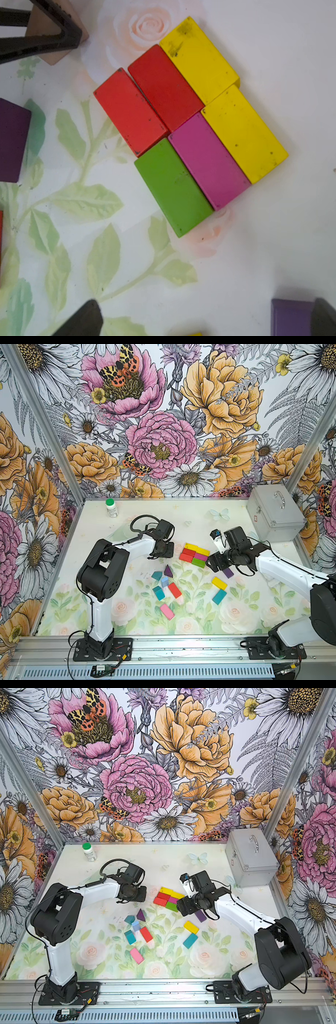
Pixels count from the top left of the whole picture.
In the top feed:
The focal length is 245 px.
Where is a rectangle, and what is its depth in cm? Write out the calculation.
Pixel: (189, 122)
Opposite edges: (182, 125), (234, 198)
Span in the image = √((234 - 182)² + (198 - 125)²) = 90 px
Real span ≈ 6.0 cm
Distance = focal length · real span / span in the image = 245 · 6.0 / 90 = 16.3 cm
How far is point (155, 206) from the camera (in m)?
0.185
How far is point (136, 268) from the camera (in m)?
0.182
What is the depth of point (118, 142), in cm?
19.6
